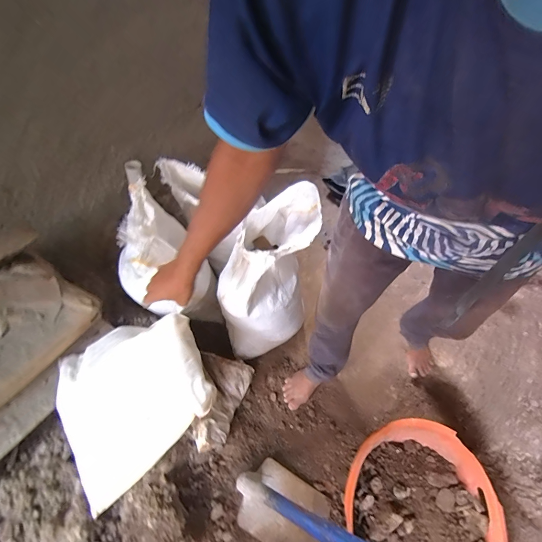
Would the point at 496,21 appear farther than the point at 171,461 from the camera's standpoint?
No

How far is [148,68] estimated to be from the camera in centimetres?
110.6

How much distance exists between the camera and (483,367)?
3.876 feet

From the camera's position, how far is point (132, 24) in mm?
975

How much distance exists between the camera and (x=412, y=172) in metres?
0.305

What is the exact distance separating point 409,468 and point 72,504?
875 mm

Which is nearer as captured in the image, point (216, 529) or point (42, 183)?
point (216, 529)

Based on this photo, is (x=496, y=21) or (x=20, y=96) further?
(x=20, y=96)

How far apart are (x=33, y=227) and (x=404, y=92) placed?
118.2cm

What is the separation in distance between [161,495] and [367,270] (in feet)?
2.435

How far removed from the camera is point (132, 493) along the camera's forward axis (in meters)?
0.765

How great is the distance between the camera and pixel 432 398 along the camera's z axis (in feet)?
3.613

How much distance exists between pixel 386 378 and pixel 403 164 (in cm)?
99.9

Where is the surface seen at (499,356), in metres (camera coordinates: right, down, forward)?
(0.886, 0.332, 1.204)

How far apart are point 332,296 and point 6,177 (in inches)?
39.04

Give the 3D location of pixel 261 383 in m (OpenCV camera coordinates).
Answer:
(-0.032, 0.388, 1.070)

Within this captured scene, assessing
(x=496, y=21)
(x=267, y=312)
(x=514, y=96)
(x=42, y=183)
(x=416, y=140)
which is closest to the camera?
(x=496, y=21)

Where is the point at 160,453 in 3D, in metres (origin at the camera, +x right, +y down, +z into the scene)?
(-0.268, 0.444, 0.756)

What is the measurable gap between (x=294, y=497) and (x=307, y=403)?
0.859 ft

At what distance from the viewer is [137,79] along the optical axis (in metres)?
1.097

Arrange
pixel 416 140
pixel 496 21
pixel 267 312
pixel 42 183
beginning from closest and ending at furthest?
1. pixel 496 21
2. pixel 416 140
3. pixel 267 312
4. pixel 42 183

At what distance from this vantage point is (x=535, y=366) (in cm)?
116.9

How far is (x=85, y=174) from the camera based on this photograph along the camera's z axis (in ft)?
3.580
